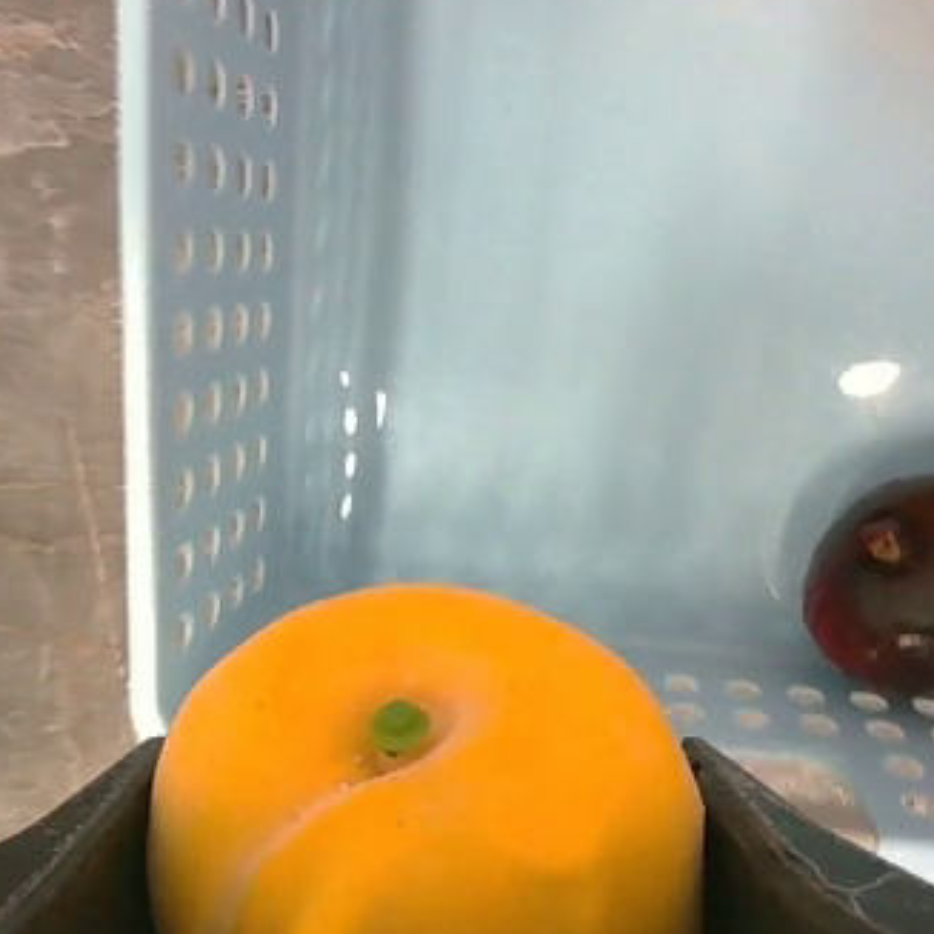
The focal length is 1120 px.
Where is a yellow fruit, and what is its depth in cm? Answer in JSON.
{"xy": [427, 815], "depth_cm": 10.2}
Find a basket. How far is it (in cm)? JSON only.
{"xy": [561, 264], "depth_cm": 25.9}
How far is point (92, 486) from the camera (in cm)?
29.2
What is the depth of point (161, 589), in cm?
21.0
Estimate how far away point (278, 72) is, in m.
0.232
